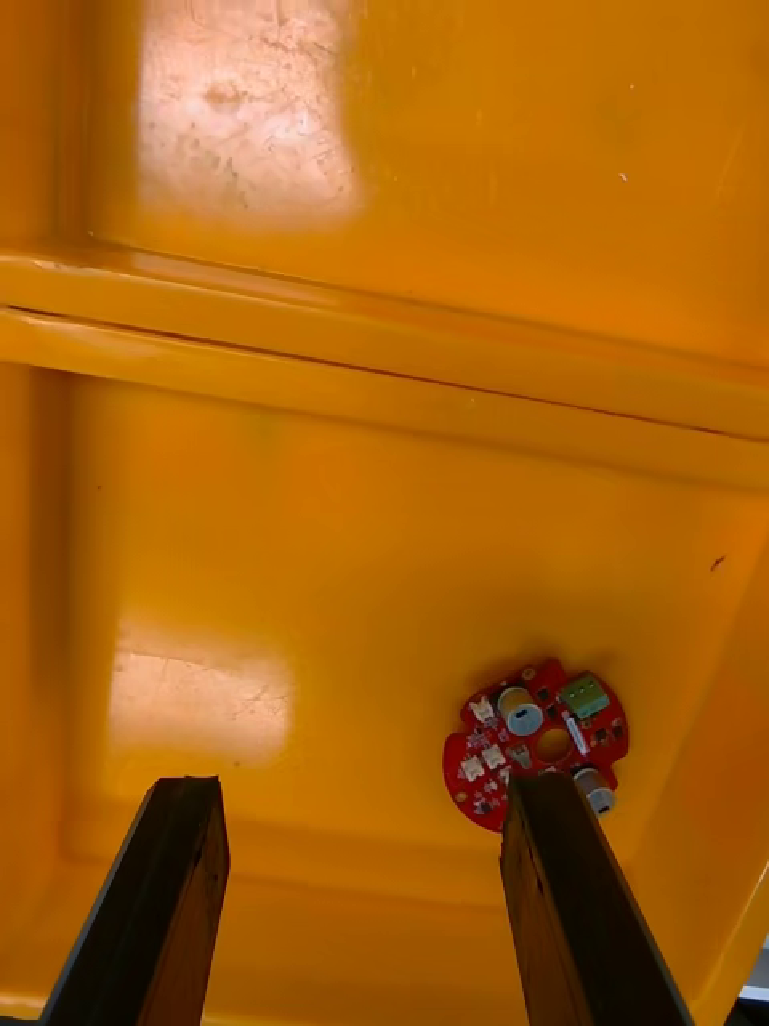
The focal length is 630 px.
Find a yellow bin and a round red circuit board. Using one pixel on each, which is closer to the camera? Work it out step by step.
Yellow bin: at (295, 393), depth ~ 18.9 cm
Round red circuit board: at (545, 717), depth ~ 29.2 cm
Compare the depths: 18.9 < 29.2
Answer: yellow bin
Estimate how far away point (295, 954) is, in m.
0.311
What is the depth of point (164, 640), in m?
0.290
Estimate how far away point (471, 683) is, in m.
0.295
